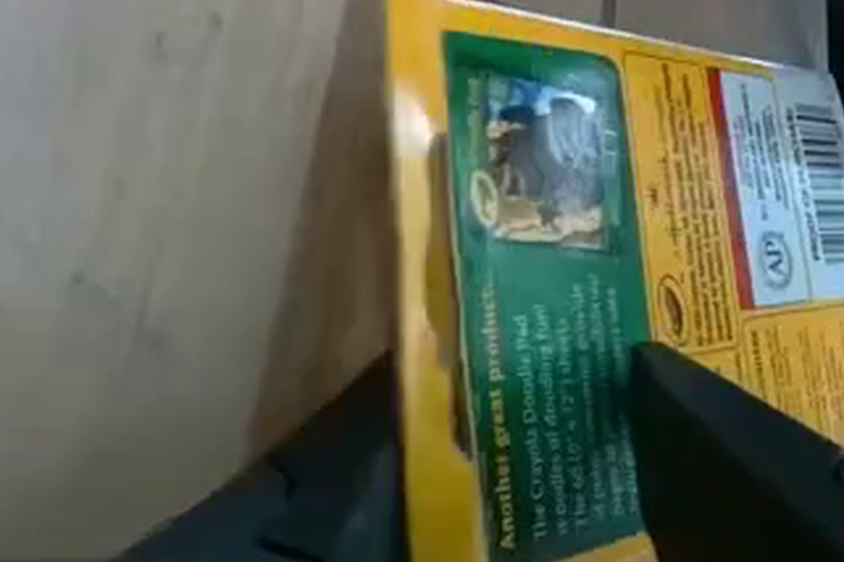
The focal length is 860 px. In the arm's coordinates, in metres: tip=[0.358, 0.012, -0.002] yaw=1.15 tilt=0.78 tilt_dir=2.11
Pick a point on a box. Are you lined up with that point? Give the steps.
Box: at (629, 198)
Spot straight below the gripper: (544, 392)
Gap right in the picture ≈ 0.011 m
Gap up in the picture ≈ 0.027 m
Picture right, in the arm's axes = (cos(yaw), sin(yaw)) = (cos(1.15), sin(1.15)) = (0.408, 0.913)
Picture up, in the arm's axes = (-sin(yaw), cos(yaw)) = (-0.913, 0.408)
Move = gap right * picture right + gap up * picture up = 0.011 * (0.408, 0.913) + 0.027 * (-0.913, 0.408) = (-0.020, 0.021) m
Goal = tip + move = (0.358, 0.012) + (-0.020, 0.021) = (0.338, 0.033) m
Length of the move = sqrt((-0.020)^2 + 0.021^2) = 0.029 m
Lined up (within 0.02 m)? 0.029 >= 0.02, so no
